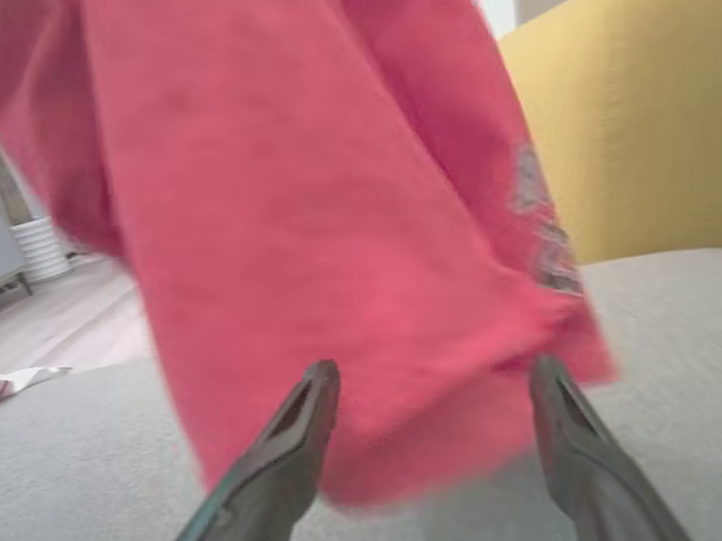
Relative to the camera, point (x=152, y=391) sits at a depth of four hundred twenty-four millimetres.
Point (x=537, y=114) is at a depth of seven hundred sixty-eight millimetres.
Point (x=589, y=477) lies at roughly sixty-nine millimetres from the camera.
